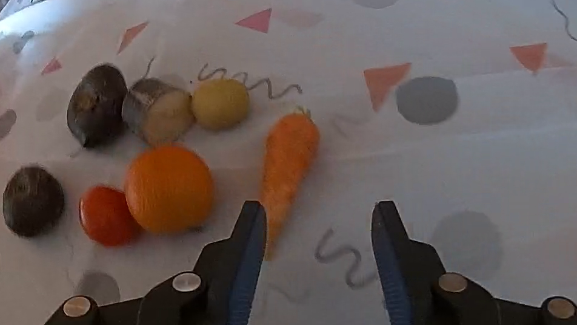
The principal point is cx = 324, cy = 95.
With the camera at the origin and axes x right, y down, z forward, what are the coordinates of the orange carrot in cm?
(-1.2, 2.3, 15.1)
